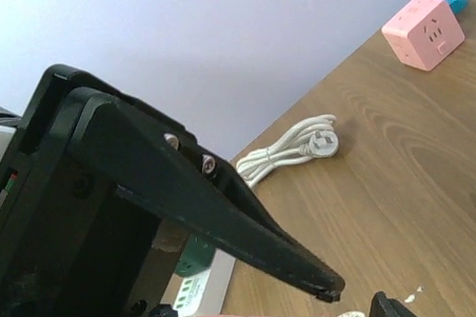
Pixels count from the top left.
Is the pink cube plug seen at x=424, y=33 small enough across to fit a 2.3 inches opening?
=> nope
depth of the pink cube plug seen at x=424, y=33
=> It's about 46.6 centimeters away.
